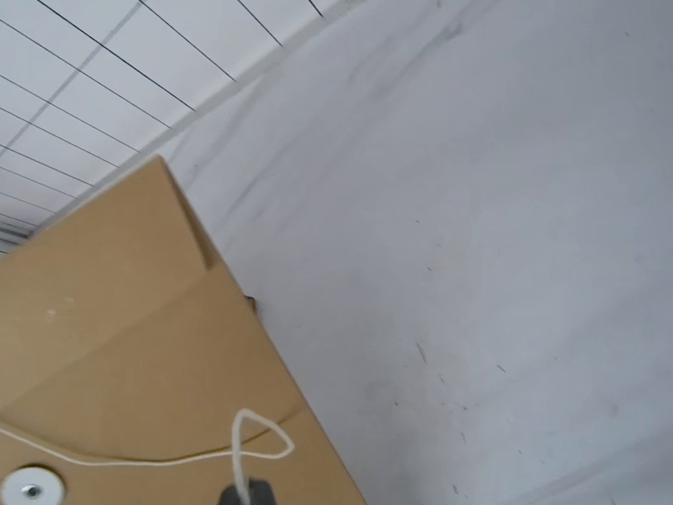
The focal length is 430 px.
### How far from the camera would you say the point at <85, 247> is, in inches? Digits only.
5.6

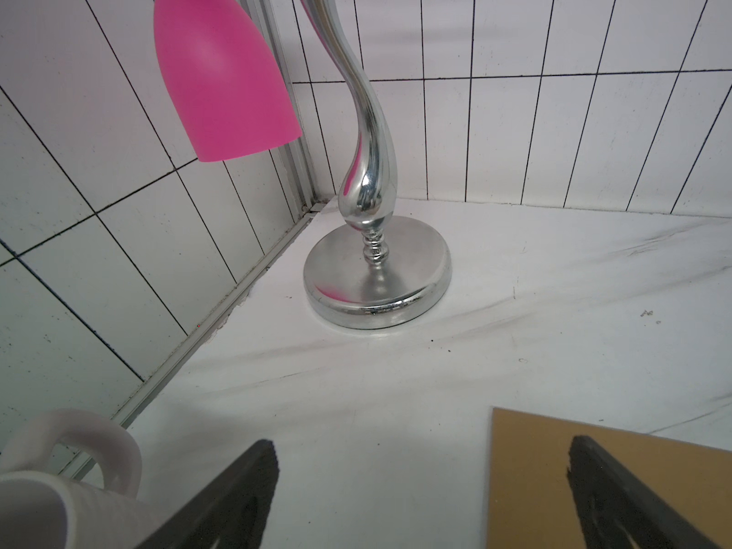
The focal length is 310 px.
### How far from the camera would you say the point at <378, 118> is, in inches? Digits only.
9.9

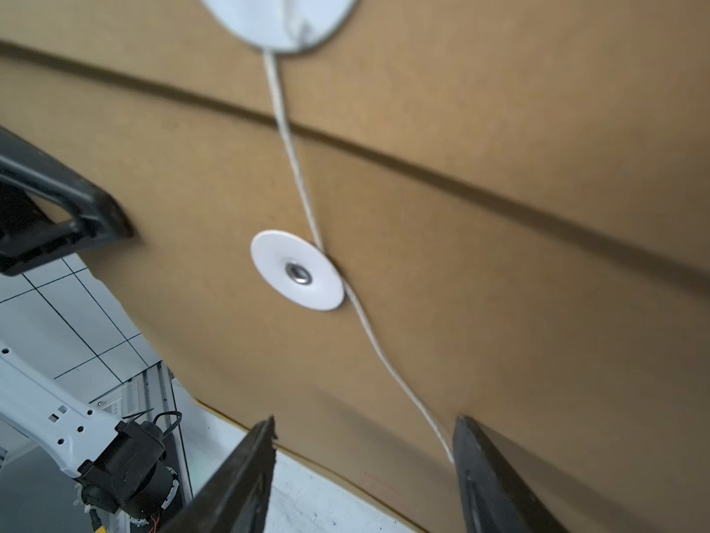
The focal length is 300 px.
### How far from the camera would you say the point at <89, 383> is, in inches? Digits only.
25.7

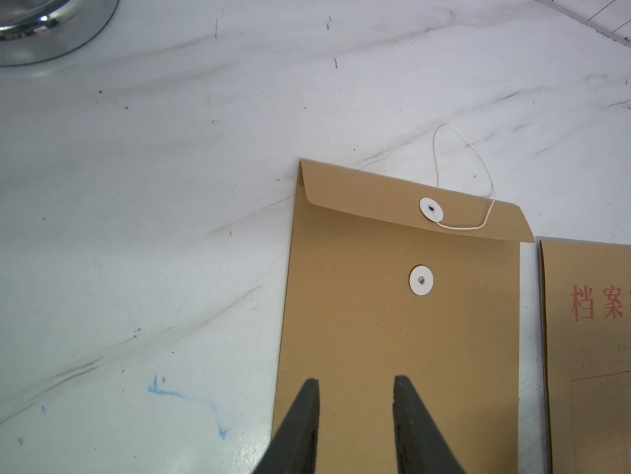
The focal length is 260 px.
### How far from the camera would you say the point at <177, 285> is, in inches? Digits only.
7.6

